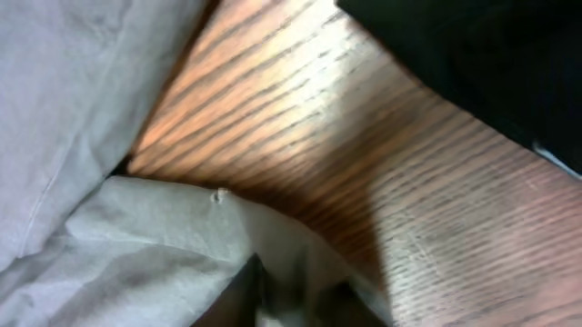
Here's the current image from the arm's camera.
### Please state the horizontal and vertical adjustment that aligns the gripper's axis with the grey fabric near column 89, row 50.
Move the gripper 92 millimeters left and 62 millimeters up.

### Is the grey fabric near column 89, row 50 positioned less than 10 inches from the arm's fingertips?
Yes.

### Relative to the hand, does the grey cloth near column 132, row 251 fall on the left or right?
The grey cloth near column 132, row 251? left.

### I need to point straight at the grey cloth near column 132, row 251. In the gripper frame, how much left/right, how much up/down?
To center the grey cloth near column 132, row 251 on the tool axis, the gripper moves 84 millimeters left and 38 millimeters down.

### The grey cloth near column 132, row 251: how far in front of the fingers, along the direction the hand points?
Looks like 52 millimeters.

